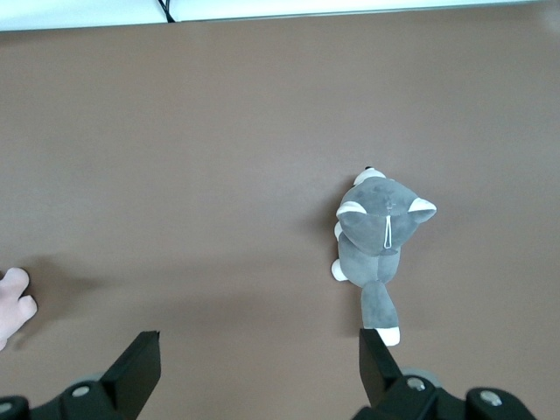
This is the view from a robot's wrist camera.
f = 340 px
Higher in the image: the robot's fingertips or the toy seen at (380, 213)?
the toy seen at (380, 213)
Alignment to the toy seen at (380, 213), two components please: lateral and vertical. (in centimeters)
right by 15.0 / up by 2.0
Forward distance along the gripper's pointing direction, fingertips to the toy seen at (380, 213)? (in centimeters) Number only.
30.9
